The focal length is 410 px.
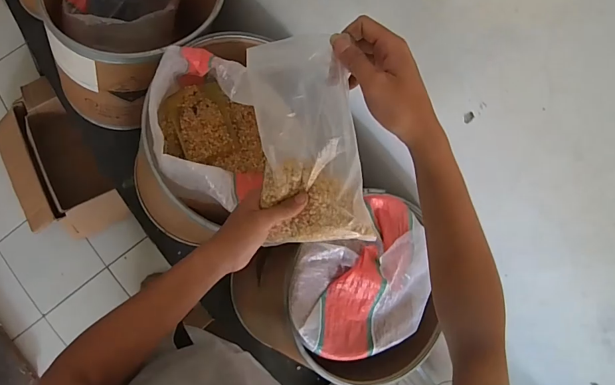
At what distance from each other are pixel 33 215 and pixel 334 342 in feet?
3.355

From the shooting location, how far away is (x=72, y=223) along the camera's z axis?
3.795ft

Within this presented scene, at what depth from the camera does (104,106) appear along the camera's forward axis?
0.795 metres

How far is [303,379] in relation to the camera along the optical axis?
106.9cm

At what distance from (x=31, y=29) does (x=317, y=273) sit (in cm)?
99.0

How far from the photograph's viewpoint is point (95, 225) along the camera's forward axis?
1.209m

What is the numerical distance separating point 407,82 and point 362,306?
48.0 cm

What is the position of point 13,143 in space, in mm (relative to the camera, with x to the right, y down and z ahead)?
(-925, -147, 1045)

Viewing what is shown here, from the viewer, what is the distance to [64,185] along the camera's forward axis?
105.3cm

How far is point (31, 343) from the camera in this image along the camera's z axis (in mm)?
1106

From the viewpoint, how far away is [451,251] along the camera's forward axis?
14.71 inches

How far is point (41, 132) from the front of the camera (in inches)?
41.17

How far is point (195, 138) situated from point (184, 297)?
1.425 feet

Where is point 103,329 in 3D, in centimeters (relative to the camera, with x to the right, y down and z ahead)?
(-21.1, 14.8, 37.5)

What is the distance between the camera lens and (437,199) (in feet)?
1.201

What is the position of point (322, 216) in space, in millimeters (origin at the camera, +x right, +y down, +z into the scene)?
(17, 27, 463)
